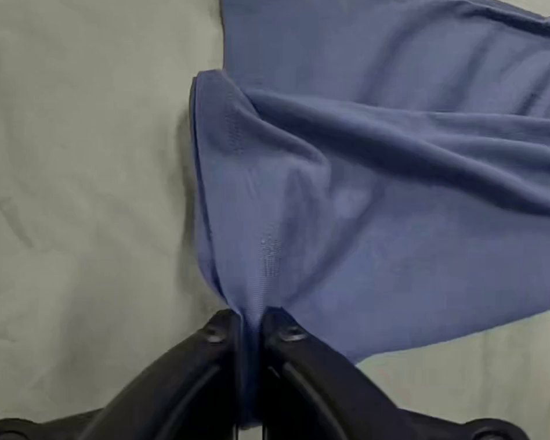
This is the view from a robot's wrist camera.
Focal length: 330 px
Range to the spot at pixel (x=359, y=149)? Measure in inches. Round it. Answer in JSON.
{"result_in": 7}
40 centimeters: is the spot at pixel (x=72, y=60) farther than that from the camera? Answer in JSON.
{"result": false}
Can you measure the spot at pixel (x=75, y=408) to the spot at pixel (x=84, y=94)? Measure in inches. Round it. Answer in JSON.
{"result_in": 7}
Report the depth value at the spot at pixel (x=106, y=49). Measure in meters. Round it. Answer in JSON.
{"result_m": 0.18}
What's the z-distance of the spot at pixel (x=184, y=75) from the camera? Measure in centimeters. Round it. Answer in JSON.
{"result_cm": 19}
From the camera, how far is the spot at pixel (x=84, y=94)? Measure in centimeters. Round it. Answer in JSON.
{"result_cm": 17}
